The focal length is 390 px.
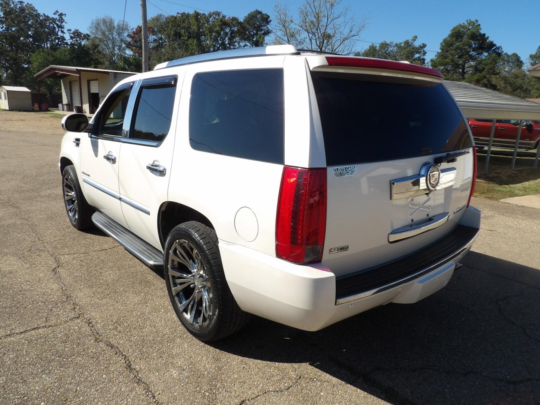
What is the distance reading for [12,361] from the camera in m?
2.65

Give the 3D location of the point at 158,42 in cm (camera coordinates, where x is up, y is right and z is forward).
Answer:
(3154, -2198, 7750)

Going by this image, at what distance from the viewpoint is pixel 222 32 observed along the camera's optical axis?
66.0m

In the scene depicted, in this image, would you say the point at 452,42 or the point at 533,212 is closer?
the point at 533,212

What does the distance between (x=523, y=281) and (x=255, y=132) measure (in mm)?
3398

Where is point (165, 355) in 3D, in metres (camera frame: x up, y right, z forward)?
(-1.07, -0.73, 2.76)

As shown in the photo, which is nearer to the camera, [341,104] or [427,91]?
[341,104]

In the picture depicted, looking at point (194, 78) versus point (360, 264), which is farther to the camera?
point (194, 78)

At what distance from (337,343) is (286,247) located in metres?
1.20

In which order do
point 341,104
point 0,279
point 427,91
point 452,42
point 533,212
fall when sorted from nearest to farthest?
point 341,104
point 427,91
point 0,279
point 533,212
point 452,42

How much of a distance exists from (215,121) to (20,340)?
2139mm

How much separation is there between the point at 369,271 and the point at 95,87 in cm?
3187

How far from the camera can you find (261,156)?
7.61ft

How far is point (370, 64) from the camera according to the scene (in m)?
2.34

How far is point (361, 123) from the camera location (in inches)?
92.6

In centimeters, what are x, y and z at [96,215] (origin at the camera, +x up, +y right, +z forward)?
(-15, -203, 457)

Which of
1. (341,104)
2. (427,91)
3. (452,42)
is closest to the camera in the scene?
(341,104)

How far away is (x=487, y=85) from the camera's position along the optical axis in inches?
1879

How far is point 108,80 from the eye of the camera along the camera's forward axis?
1102 inches

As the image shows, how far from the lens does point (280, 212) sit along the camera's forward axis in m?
2.15

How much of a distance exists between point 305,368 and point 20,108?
4275 cm

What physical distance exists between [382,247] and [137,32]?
86792 mm

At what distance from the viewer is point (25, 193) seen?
23.4ft
